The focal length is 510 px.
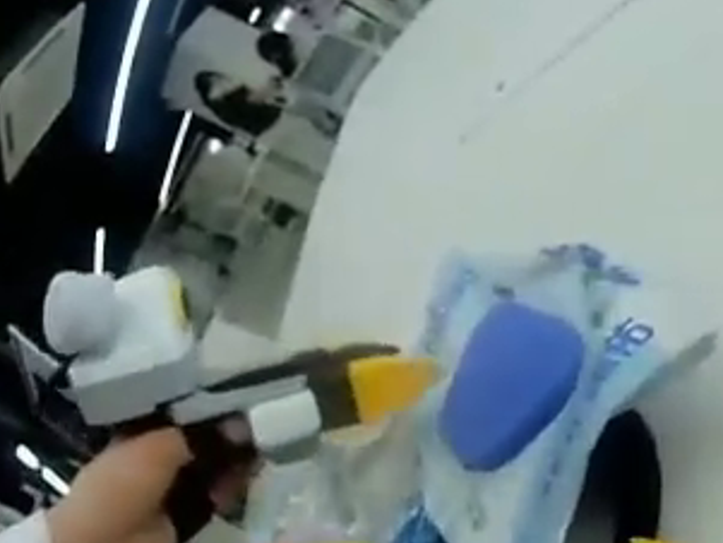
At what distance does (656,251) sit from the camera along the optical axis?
191 mm

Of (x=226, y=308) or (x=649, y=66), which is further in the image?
(x=226, y=308)

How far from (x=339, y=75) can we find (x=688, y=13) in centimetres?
283.6

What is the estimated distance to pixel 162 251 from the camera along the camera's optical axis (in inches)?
210.41

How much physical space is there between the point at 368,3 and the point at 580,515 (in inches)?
151.64

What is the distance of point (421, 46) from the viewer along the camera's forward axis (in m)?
0.768

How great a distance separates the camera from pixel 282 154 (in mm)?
3858

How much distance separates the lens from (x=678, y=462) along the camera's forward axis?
5.60 inches

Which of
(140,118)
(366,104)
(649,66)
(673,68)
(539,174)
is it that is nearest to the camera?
(673,68)

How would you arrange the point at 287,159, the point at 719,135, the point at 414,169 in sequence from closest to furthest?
the point at 719,135, the point at 414,169, the point at 287,159

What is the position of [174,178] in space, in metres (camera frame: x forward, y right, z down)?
(5.339, -2.117, -1.031)

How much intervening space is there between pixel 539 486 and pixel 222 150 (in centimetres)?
517.4

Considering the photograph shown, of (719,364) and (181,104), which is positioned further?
(181,104)

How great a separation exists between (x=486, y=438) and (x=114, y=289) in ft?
0.599

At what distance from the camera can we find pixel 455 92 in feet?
1.692

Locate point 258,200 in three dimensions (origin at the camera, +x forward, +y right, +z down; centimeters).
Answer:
(483.8, -101.5, -68.4)

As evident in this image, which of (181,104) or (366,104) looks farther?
(181,104)

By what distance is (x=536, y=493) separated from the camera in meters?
0.137

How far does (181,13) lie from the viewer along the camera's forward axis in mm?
4595

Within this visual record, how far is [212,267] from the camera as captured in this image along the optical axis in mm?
5465

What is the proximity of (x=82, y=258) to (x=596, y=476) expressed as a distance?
19.763 ft

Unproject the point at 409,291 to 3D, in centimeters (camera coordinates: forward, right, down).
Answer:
(40.6, 3.8, 1.6)

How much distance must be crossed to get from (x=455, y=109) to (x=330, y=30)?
2.493 metres
